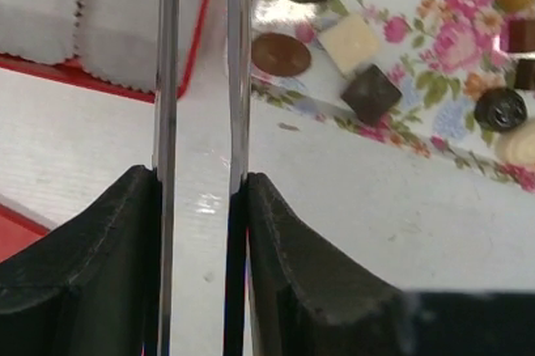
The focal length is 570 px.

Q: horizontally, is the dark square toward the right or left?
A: right
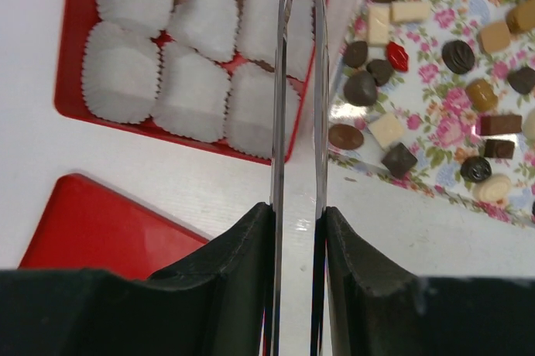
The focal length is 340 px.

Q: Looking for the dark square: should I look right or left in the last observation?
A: right
